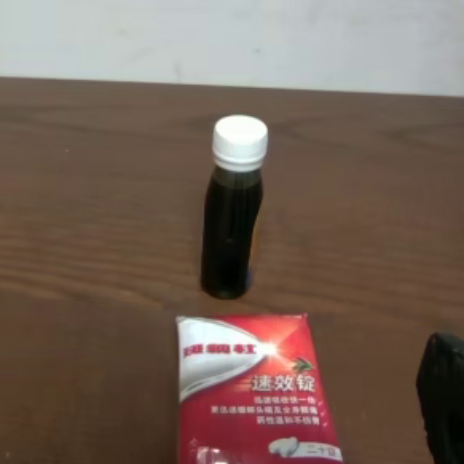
The distance separating the red packet @ <255, 415> and the white cap @ <241, 131> is roughly 14.0 centimetres.
The white cap @ <241, 131> has a width of 2.9 centimetres.
From the lens, the white cap @ <241, 131> is about 28.0 centimetres away.
